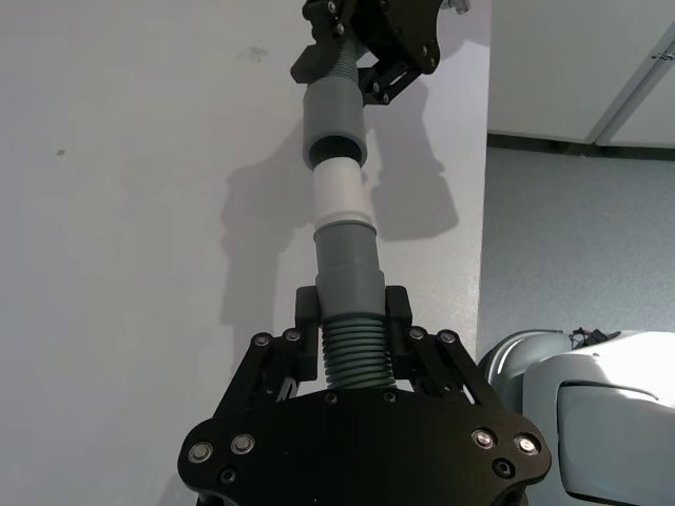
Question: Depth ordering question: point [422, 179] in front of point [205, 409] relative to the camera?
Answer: no

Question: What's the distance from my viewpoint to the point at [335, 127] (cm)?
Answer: 19.3 cm

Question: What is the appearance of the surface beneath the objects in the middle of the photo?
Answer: It is a flat, pale surface with a few small marks and some shadows on it.

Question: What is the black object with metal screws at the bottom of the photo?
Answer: It is a mechanical gripper.

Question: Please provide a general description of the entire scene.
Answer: Two black mechanical grippers face each other over a pale surface, each holding a grey tubular piece with a ribbed section. A white cylindrical piece lies between the two grey pieces. A grey floor, pale panels and part of a white, rounded machine are visible on the right.

